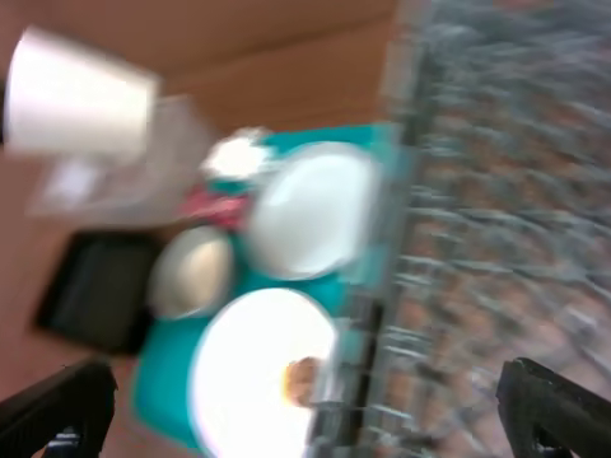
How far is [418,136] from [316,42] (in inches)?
13.10

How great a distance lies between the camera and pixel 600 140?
367mm

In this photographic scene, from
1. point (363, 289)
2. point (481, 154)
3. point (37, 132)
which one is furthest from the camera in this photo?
point (481, 154)

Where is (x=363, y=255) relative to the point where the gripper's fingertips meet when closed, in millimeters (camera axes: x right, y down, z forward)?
(49, -12, 256)

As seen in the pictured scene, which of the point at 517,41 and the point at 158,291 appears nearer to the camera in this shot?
the point at 517,41

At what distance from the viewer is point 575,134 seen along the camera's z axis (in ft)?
1.245

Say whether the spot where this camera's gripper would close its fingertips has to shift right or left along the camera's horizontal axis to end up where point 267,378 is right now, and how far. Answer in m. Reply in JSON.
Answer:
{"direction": "left", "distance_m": 0.041}

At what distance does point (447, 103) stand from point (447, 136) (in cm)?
4.1

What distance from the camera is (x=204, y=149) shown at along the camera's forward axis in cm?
67.2

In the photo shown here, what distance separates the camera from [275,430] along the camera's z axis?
42.0cm

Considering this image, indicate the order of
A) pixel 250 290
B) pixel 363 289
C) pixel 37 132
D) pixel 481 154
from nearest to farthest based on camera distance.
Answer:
pixel 37 132, pixel 363 289, pixel 481 154, pixel 250 290

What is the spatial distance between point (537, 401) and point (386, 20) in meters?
0.634

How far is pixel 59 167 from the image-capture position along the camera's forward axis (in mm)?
760

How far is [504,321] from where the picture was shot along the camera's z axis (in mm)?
348

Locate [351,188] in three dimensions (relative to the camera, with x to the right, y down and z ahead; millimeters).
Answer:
(56, -48, 498)

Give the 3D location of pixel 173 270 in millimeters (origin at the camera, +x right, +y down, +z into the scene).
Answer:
(-181, 57, 568)

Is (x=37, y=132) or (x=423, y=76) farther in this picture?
(x=423, y=76)

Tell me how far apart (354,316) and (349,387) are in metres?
0.058

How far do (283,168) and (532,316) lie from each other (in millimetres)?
345

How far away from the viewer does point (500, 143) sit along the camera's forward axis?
41.5 cm

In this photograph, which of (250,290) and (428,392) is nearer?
(428,392)

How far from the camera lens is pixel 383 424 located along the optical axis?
14.11 inches

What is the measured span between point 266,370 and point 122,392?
240 mm

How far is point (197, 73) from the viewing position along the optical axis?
32.74 inches

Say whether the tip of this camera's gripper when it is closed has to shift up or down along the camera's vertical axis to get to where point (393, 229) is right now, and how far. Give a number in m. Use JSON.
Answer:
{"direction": "up", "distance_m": 0.034}

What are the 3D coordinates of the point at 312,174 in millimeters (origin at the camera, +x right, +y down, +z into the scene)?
(9, -71, 542)

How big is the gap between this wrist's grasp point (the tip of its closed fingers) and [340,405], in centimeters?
25.4
